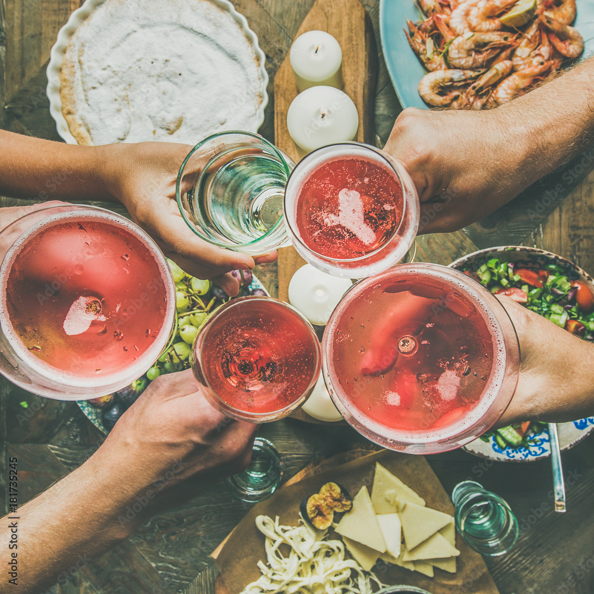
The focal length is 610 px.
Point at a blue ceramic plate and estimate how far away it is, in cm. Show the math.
Pixel: (96, 411)
Endpoints: (89, 419), (260, 283)
Size in the image = √((260 - 89)² + (419 - 283)²) = 218 px
Actual size ≈ 20.9 cm
Depth = focal length · actual size / size in the image = 610 · 20.9 / 218 = 58.5 cm
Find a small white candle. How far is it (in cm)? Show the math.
Pixel: (322, 118)
Endpoints: (287, 124), (356, 111)
Size in the image = √((356 - 287)² + (124 - 111)²) = 70 px
Actual size ≈ 6.5 cm
Depth = focal length · actual size / size in the image = 610 · 6.5 / 70 = 56.6 cm
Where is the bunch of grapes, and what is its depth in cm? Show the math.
Pixel: (180, 338)
Endpoints: (104, 425), (233, 271)
Size in the image = √((233 - 104)² + (425 - 271)²) = 201 px
Actual size ≈ 19.1 cm
Depth = focal length · actual size / size in the image = 610 · 19.1 / 201 = 58.0 cm
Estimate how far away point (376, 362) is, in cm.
42.2
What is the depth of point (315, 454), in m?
0.625
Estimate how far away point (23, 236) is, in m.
0.420
